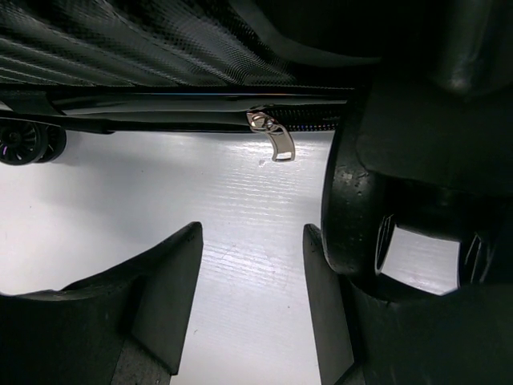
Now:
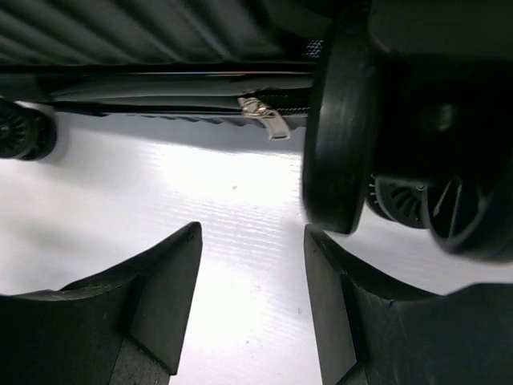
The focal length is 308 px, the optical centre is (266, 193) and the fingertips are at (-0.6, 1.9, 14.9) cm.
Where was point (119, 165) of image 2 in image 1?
[132, 158]
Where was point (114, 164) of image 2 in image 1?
[127, 157]
